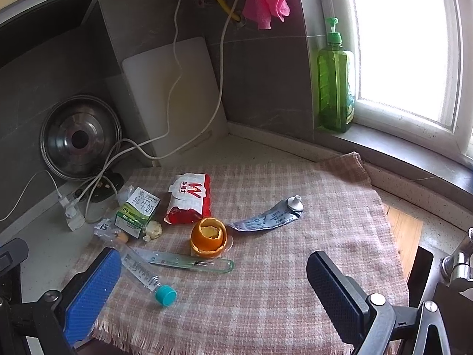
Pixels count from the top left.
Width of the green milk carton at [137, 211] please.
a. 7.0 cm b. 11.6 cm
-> a
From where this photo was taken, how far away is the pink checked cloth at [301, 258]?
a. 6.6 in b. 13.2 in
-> b
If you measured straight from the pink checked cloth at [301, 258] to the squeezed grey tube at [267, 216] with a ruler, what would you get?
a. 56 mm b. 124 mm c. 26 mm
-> b
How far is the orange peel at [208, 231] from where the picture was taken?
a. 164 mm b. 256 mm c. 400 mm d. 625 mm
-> c
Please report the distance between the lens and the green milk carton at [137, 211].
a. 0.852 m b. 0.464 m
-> b
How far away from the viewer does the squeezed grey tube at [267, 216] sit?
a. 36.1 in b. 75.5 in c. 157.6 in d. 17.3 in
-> d
